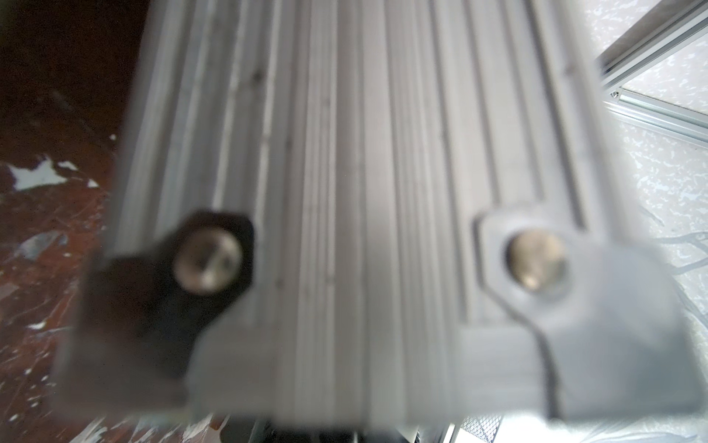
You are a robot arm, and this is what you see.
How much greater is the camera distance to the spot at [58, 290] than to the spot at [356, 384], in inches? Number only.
1.1

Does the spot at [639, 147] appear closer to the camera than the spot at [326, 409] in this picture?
no

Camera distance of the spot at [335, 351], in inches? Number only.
2.6

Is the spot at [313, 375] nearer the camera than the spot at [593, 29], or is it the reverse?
spot at [313, 375]

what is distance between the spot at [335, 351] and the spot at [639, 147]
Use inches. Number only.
28.1

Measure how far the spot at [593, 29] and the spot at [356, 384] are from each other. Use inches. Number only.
23.5

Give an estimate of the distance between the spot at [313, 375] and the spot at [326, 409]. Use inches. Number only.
0.3

